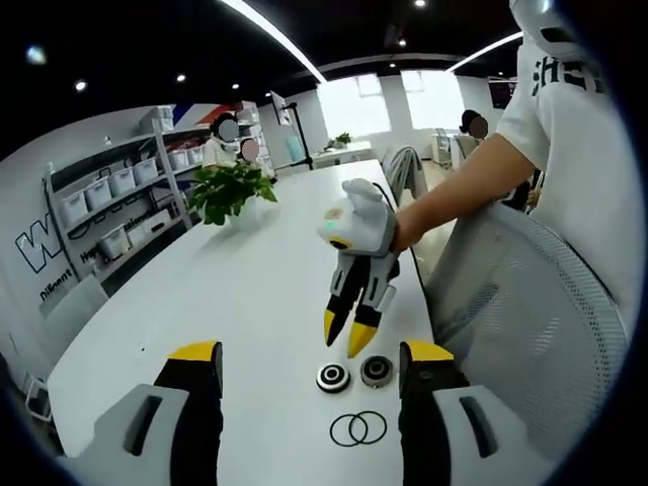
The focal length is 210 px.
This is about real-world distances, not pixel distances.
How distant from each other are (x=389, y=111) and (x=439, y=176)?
2.32 meters

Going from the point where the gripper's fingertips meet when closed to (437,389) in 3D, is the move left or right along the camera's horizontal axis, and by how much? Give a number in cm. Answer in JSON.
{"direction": "right", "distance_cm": 4.3}

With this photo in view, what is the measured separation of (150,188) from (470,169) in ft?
10.14

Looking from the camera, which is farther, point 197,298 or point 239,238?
point 239,238

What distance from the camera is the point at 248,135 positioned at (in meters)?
4.04

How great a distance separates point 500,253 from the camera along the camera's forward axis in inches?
7.83

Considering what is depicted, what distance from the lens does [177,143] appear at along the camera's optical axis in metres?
2.50

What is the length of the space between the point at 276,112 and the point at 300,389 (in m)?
2.12

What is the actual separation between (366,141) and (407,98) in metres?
1.69

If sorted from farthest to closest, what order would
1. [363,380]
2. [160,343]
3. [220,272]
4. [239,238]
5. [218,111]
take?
[218,111], [239,238], [220,272], [160,343], [363,380]

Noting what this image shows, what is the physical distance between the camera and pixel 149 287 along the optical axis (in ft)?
2.07

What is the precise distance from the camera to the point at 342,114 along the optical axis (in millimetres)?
4755

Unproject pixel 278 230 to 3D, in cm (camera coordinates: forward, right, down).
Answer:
(77.3, -15.2, -6.0)

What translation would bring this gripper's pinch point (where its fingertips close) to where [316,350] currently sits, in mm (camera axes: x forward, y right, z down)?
(184, -10, 100)

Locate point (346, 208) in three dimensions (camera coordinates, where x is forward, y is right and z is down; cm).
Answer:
(22.4, 2.8, -4.1)

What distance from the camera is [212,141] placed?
1.45 m

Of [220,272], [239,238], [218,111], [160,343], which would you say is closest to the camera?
[160,343]

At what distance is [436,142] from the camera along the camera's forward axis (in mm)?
4013

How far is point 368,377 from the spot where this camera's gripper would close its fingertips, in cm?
16.0

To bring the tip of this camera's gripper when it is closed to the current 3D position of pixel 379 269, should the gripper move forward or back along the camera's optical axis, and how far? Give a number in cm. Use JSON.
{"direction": "forward", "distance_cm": 12.5}

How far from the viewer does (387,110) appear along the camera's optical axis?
14.683ft

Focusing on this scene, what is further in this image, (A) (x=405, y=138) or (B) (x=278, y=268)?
(A) (x=405, y=138)

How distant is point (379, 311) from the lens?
0.744 ft

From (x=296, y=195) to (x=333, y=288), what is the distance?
971 millimetres

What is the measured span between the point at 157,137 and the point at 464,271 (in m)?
2.84

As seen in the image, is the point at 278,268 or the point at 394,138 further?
the point at 394,138

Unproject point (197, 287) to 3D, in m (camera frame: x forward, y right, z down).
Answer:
(0.549, -0.360, 0.118)
